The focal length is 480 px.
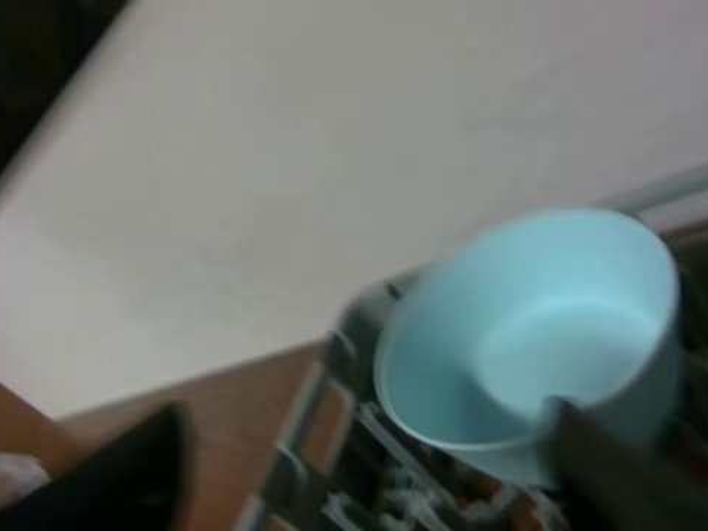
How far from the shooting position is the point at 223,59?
0.384m

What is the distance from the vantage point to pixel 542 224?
21.9 cm

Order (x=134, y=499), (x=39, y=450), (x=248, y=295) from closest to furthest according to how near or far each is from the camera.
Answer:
(x=134, y=499) → (x=248, y=295) → (x=39, y=450)

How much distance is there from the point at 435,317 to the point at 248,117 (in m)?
0.268

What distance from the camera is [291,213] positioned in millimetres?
461

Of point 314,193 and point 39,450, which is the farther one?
point 39,450

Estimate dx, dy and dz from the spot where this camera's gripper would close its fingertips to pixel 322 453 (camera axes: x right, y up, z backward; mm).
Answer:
(-20, -84, -207)

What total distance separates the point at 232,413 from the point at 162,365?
0.232 meters

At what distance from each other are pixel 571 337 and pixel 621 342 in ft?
0.070

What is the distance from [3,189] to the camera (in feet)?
1.990

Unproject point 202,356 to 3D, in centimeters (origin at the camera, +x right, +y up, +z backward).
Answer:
(-21.9, -13.1, -69.5)

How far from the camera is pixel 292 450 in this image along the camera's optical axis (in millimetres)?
278

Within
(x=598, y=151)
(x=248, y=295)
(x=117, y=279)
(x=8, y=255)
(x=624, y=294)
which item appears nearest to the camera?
(x=624, y=294)

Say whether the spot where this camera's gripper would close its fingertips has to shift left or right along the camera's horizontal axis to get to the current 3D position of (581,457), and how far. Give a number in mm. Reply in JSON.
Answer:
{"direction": "right", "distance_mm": 37}

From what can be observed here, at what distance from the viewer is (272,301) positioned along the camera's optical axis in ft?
1.835

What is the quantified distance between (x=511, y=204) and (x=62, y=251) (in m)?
0.581

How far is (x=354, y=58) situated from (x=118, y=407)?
79.3 centimetres

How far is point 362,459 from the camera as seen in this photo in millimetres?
314

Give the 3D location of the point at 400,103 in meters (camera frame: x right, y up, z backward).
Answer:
(0.035, 0.120, -0.356)

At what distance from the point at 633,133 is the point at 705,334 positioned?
14.0cm

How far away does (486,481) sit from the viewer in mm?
283

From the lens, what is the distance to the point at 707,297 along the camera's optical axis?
260mm

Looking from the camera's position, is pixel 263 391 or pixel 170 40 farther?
pixel 263 391

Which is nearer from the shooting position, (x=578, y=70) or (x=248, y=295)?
(x=578, y=70)

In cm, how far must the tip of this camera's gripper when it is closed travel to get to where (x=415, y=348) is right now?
13.1

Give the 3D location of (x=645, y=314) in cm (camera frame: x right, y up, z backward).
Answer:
(11.8, -2.0, -19.2)

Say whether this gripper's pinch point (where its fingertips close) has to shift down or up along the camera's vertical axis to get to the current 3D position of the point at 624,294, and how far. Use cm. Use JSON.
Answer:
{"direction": "up", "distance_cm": 2.2}
